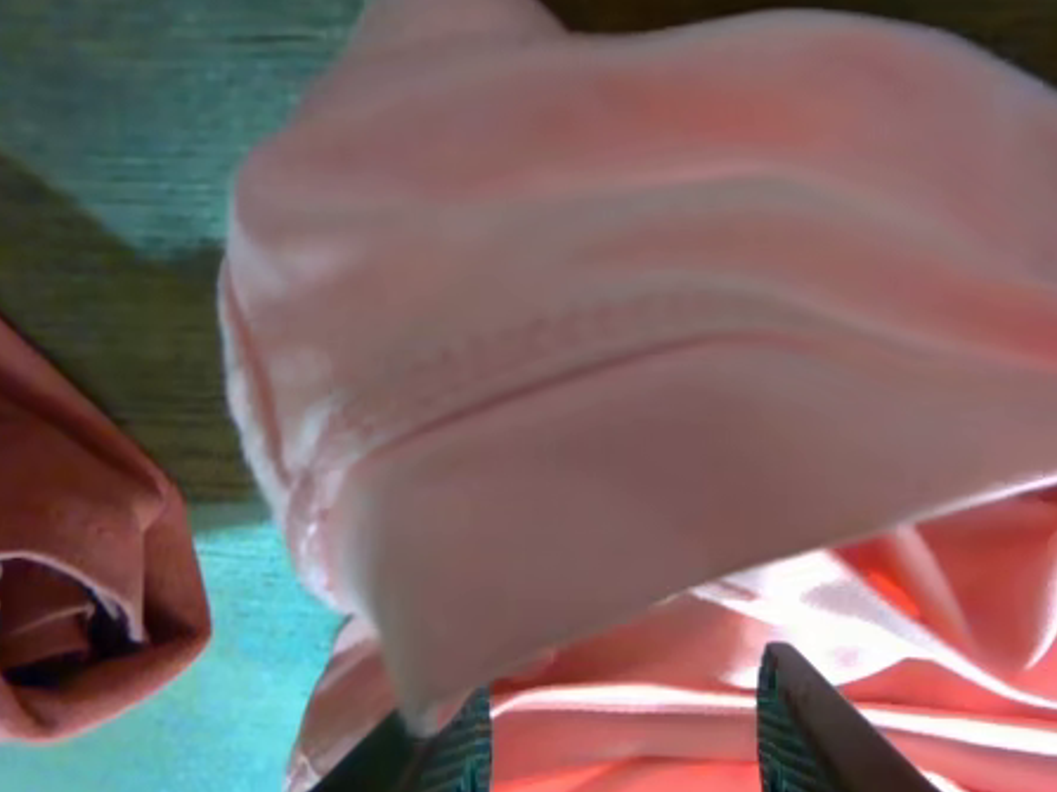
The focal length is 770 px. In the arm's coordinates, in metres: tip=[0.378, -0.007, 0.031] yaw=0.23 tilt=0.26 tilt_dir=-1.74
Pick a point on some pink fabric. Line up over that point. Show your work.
Pink fabric: at (769, 317)
Spot straight below the gripper: (649, 466)
Offset right in the picture ≈ 0.012 m
Offset up in the picture ≈ 0.047 m
Picture right, in the arm's axes = (cos(yaw), sin(yaw)) = (cos(0.23), sin(0.23)) = (0.974, 0.228)
Picture up, in the arm's axes = (-sin(yaw), cos(yaw)) = (-0.228, 0.974)
Move = offset right × picture right + offset up × picture up = 0.012 × (0.974, 0.228) + 0.047 × (-0.228, 0.974) = (0.001, 0.049) m
Goal = tip + move = (0.378, -0.007) + (0.001, 0.049) = (0.379, 0.042) m
Distance to move = √(0.001² + 0.049²) = 0.049 m
Lined up to begin with (within 0.02 m)? 0.049 ≥ 0.02, so no
